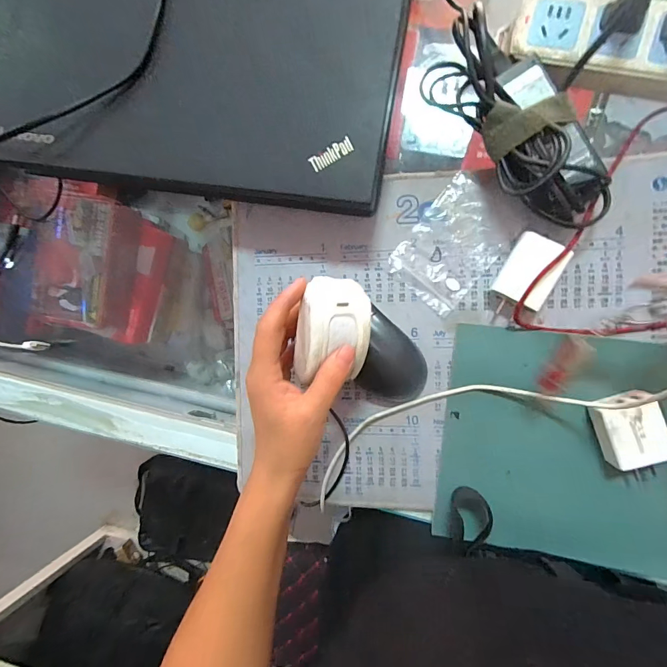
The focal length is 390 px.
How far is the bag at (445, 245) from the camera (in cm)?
32.7
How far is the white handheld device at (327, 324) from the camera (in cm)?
27.2
